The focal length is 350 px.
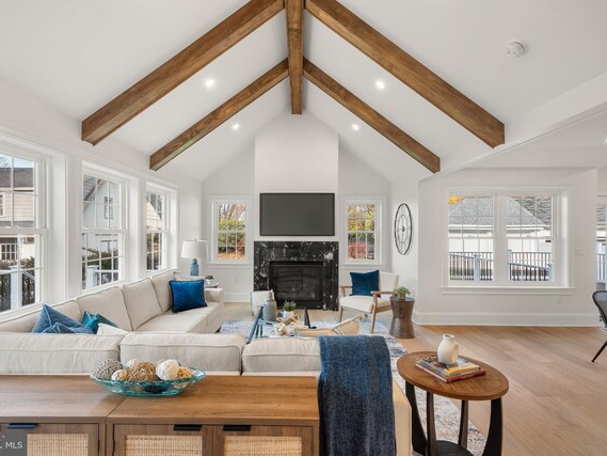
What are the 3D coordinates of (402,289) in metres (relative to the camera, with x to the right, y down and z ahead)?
(1.35, 0.84, 4.82)

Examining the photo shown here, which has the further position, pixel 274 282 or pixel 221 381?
pixel 274 282

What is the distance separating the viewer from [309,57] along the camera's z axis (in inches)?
183

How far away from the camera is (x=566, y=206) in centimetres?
544

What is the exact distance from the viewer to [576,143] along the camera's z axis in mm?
4136

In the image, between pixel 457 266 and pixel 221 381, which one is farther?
pixel 457 266

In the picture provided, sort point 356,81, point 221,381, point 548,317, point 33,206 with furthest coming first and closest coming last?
1. point 548,317
2. point 356,81
3. point 33,206
4. point 221,381

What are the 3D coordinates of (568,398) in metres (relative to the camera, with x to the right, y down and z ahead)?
(2.27, 1.47, 3.08)

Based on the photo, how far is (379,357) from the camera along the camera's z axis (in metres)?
1.64

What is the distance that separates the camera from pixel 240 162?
698cm

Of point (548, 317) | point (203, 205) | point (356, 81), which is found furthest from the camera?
point (203, 205)

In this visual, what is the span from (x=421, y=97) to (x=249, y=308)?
14.7 feet

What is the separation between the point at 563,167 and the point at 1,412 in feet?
21.5

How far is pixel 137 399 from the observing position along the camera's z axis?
56.7 inches

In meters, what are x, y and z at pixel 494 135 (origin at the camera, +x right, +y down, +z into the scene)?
(1.82, -0.89, 3.41)

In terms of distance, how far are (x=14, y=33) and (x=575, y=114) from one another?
3848 mm

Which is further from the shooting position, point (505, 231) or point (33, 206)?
point (505, 231)

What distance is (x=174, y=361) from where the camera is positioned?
4.95 feet

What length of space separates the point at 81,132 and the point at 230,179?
369 cm

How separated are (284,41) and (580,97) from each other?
3171 mm

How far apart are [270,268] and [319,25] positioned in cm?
392

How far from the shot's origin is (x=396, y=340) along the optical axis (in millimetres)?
4640

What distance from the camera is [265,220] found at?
20.5ft
